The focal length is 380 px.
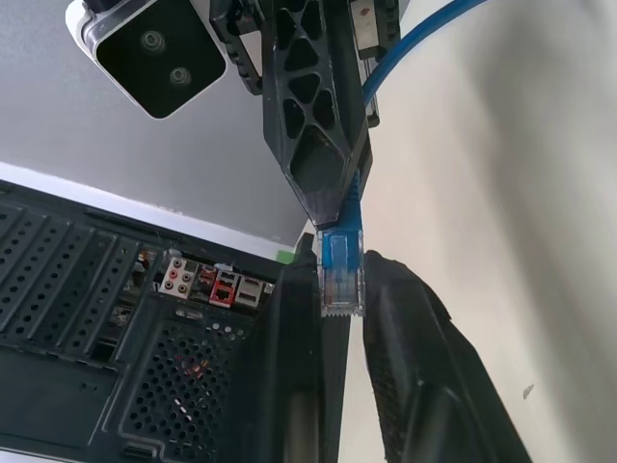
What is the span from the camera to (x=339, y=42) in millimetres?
92

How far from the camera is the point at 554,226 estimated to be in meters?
0.152

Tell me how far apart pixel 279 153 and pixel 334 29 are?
0.034 m

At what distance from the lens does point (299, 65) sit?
9.5 centimetres

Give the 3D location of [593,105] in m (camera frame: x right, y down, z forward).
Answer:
(0.116, -0.052, 0.152)

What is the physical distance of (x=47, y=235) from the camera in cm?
33.0

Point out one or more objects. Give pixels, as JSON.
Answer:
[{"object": "blue ethernet cable", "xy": [342, 256]}]

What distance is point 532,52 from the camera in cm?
20.4

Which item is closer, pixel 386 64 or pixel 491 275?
pixel 386 64

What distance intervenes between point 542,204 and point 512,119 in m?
0.064

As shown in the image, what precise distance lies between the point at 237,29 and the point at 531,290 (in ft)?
0.486

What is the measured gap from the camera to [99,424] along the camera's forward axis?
0.846ft

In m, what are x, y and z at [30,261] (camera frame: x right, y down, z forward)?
(-0.235, 0.024, 0.313)

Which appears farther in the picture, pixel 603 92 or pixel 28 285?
pixel 28 285

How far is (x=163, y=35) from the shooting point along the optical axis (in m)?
0.135

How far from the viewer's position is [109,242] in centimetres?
34.1

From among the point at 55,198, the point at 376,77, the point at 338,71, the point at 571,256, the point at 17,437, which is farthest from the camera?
the point at 55,198

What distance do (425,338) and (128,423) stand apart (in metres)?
0.271
